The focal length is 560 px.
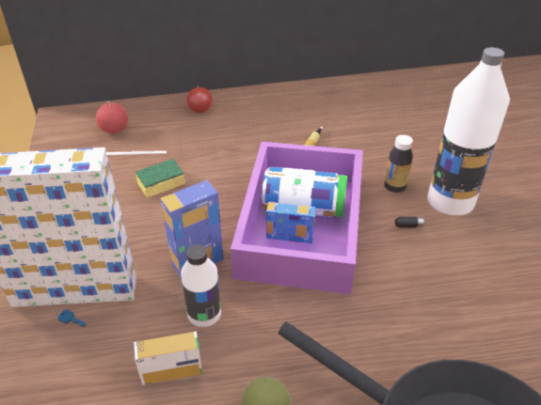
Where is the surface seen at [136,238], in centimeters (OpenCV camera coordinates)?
(-24.9, 6.7, 103.8)

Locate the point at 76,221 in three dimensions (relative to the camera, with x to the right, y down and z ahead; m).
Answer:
(-0.281, 0.027, 0.800)

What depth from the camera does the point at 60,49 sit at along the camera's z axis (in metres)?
1.286

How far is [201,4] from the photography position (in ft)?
4.205

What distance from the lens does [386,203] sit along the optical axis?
111.1 centimetres

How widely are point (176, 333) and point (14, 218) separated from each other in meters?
0.301

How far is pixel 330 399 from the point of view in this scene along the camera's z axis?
0.802 meters

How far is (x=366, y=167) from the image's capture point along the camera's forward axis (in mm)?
1194

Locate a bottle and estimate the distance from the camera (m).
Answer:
[200,288], 0.828 m

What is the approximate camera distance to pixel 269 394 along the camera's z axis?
73.5 cm

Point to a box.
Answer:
(167, 358)

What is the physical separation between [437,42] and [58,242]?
108.6cm

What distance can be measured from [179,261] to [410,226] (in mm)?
428

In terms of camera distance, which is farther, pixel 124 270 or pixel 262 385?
pixel 124 270

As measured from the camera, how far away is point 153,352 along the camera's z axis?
0.776 meters

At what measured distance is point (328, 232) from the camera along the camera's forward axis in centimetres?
104.7

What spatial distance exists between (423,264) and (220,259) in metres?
0.353

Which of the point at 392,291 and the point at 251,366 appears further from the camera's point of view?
the point at 392,291

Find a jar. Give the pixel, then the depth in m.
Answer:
(306, 190), 1.024 m

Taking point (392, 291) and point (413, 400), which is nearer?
point (413, 400)
